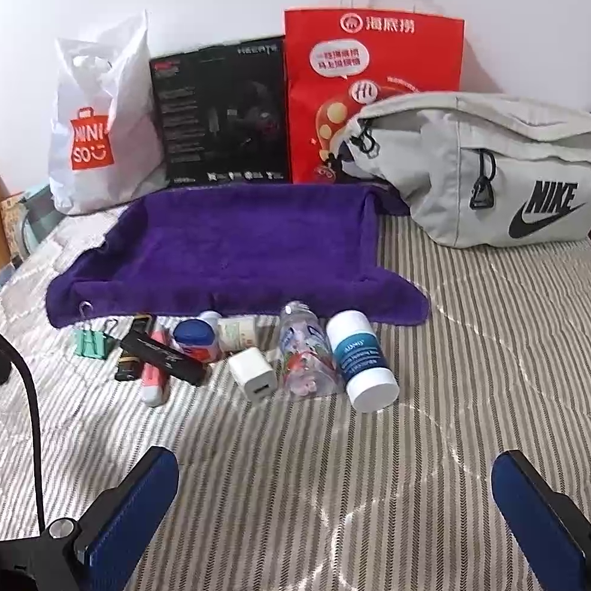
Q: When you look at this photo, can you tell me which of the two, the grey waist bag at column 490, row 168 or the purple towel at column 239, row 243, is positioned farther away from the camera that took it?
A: The purple towel.
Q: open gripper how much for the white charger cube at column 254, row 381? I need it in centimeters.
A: About 2.9 centimeters.
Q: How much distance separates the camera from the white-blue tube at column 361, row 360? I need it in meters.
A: I'd say 0.260 meters.
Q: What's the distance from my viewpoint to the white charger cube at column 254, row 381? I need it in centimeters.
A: It's about 26.4 centimeters away.
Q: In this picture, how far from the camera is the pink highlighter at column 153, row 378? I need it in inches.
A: 10.9 inches, roughly.
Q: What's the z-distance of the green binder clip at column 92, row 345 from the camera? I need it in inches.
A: Depth: 11.9 inches.
